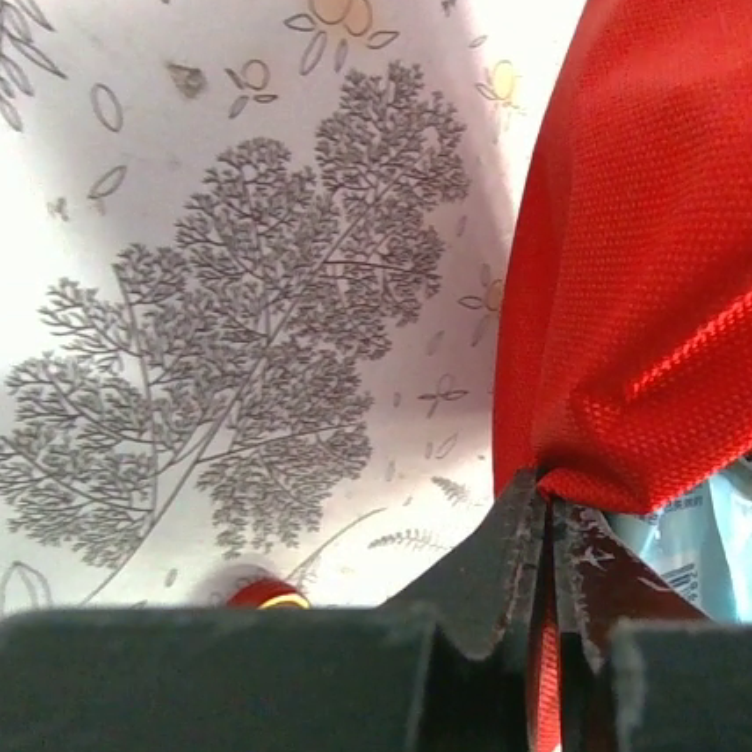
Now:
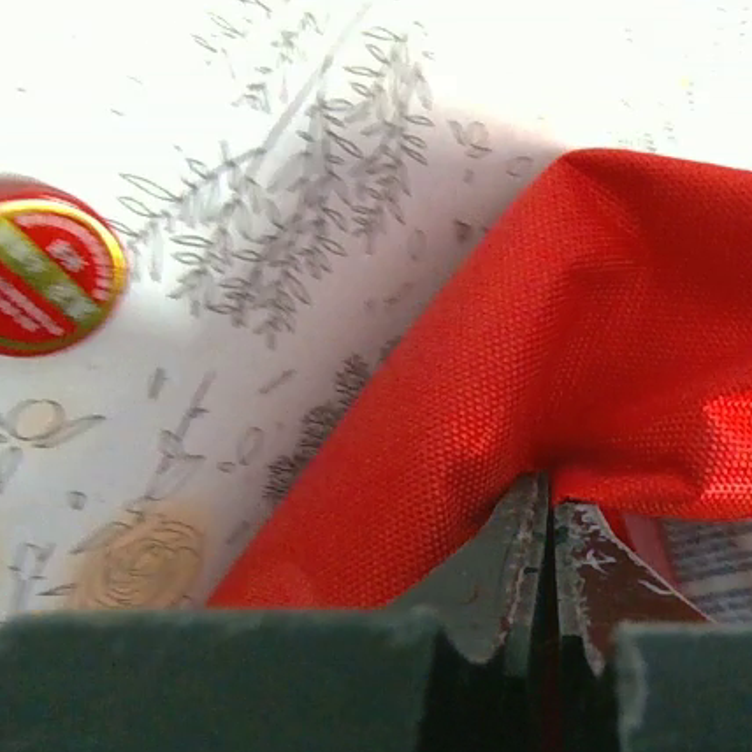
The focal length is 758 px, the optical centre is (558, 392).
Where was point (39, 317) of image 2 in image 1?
out of view
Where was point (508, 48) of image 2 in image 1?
out of view
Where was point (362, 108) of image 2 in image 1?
out of view
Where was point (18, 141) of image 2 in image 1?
out of view
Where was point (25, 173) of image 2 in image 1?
out of view
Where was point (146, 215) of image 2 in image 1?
out of view
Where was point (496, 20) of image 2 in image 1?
out of view
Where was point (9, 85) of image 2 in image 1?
out of view
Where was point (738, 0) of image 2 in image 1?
out of view
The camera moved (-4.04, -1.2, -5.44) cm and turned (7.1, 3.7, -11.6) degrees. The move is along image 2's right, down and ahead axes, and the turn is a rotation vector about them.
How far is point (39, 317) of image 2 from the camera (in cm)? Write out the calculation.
Same point in image 1: out of view, so can't triangulate
Depth by eye ≈ 11.2 cm
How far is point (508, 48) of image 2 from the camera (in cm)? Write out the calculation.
Same point in image 1: out of view, so can't triangulate
Depth by eye ≈ 17.8 cm
